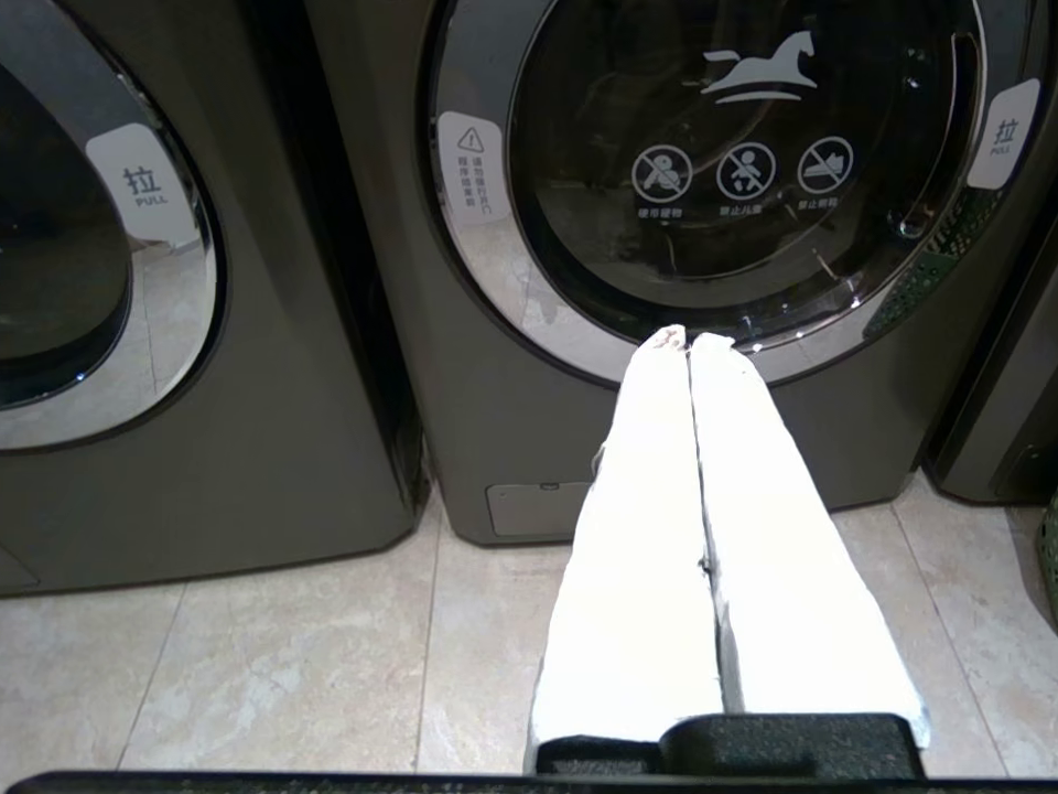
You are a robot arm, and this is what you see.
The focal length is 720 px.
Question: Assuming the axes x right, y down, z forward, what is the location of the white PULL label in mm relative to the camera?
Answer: (-120, -216, 578)

